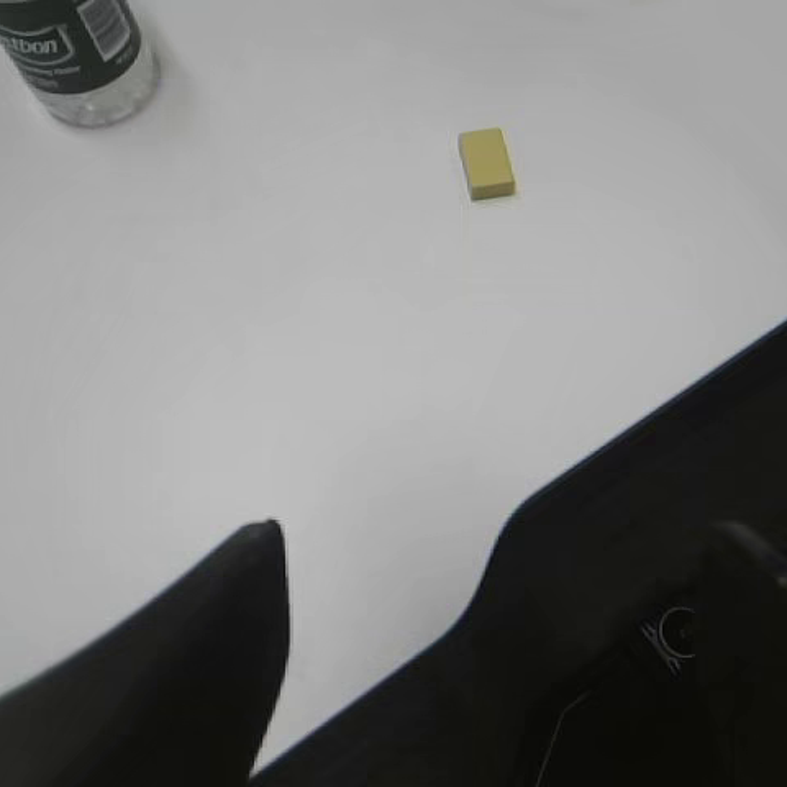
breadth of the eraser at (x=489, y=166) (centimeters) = 2
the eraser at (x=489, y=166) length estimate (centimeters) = 3
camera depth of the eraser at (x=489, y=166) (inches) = 15
